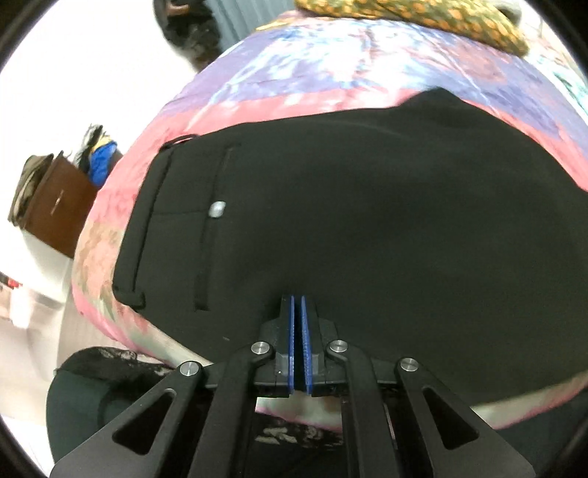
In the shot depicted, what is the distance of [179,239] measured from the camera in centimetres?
15.2

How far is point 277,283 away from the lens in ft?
0.410

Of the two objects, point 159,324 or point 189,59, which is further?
point 189,59

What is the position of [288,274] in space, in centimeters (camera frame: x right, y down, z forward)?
(-0.3, 2.0, 12.6)

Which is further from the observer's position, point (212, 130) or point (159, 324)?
point (212, 130)

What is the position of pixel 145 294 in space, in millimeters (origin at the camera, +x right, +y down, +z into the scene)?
(-115, 43, 146)

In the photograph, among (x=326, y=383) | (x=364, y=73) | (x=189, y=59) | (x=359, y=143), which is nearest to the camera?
(x=326, y=383)

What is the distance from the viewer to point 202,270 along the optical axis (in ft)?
0.454

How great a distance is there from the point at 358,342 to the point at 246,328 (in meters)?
0.061

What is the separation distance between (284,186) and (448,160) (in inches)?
4.89

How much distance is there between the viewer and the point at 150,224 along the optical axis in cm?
16.4

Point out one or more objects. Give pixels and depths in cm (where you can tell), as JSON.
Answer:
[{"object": "brown box-like cabinet", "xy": [58, 206]}, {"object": "bed cover", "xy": [287, 70], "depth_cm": 32.2}, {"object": "small pale button", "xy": [216, 210], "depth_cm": 15.3}, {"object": "black pants", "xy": [332, 228], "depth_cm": 13.0}]

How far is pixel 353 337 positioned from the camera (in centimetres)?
10.4

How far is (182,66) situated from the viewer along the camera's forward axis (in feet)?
5.143

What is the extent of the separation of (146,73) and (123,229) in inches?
83.14

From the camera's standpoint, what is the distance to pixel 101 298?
0.171 metres

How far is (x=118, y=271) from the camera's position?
6.49 inches

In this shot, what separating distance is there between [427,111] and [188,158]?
0.730 ft
